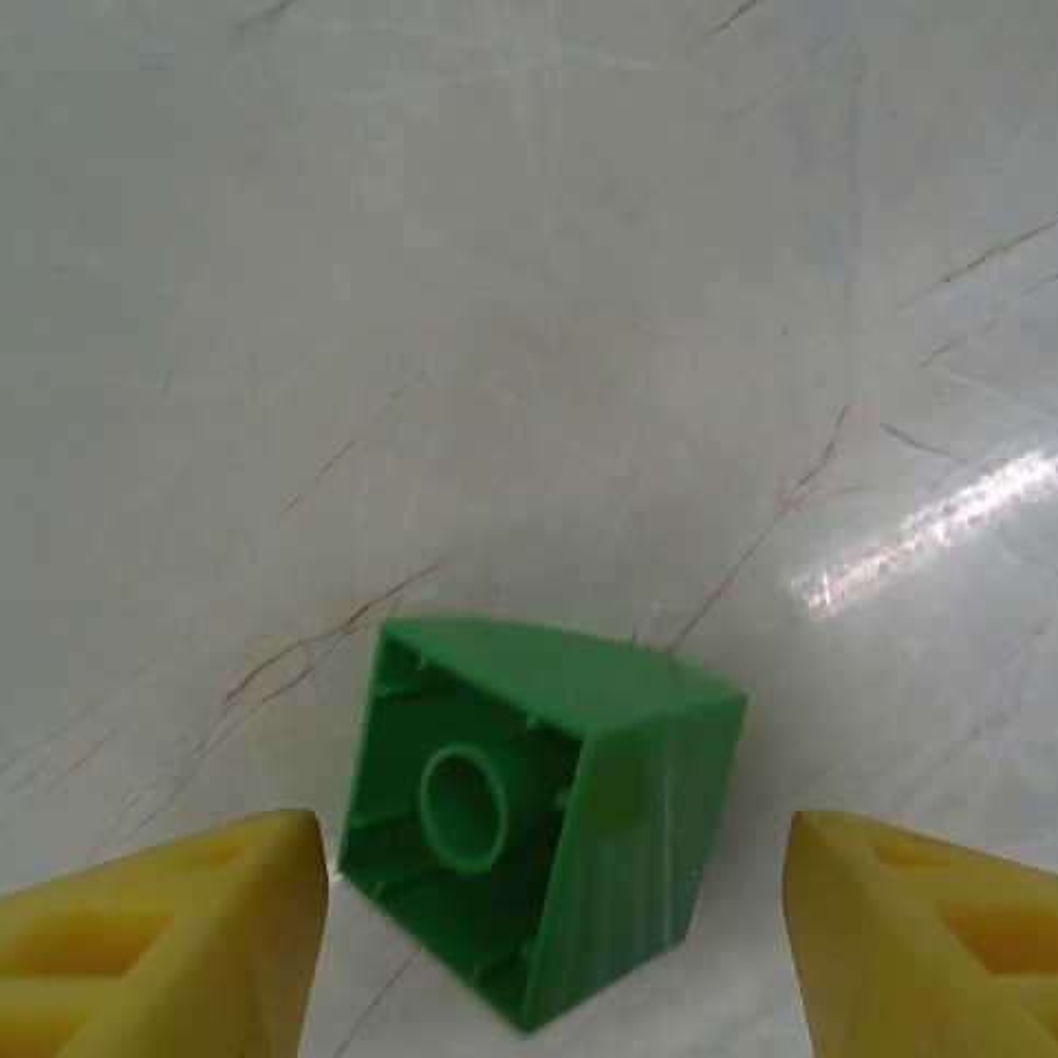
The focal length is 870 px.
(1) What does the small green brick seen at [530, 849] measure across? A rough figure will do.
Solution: 4 cm
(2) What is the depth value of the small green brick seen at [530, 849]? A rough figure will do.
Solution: 9 cm
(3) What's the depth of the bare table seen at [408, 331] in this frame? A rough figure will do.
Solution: 10 cm
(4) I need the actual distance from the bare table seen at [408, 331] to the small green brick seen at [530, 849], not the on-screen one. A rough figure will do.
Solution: 6 cm
